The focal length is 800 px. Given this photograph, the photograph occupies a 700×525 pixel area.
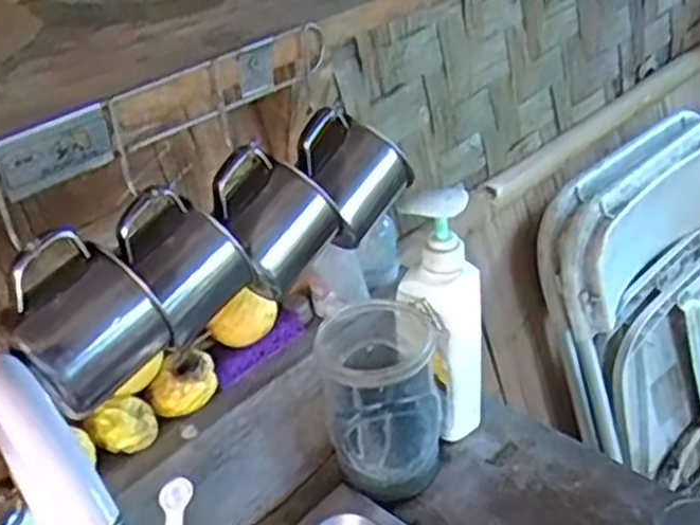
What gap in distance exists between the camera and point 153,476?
0.622 m

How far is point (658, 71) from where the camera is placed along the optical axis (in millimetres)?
1210

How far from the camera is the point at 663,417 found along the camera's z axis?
108.7 centimetres

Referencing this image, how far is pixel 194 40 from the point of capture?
0.475 m

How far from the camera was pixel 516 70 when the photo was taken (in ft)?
3.205

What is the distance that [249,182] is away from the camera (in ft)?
1.588

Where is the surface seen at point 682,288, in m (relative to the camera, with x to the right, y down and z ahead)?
(0.439, 0.034, 1.043)

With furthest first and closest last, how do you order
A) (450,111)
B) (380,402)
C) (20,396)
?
(450,111) > (380,402) > (20,396)

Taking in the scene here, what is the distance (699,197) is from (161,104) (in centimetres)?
92.3

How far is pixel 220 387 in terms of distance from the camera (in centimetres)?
67.4

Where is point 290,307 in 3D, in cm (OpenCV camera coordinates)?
(-5.4, 4.1, 73.7)

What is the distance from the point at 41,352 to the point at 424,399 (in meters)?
0.367

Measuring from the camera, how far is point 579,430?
105.1cm

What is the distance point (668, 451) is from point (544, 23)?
60.6 centimetres

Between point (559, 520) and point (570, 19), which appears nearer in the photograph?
point (559, 520)

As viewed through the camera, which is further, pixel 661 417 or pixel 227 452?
pixel 661 417

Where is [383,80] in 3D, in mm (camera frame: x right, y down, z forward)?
(34, -182, 803)

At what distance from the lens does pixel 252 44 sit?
1.488 ft

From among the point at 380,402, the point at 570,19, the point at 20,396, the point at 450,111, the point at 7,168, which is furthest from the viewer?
the point at 570,19

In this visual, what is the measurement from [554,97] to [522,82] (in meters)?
0.071

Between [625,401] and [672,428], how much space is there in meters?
0.116

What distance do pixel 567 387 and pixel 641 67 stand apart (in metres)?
0.502

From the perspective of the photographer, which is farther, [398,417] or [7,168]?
[398,417]
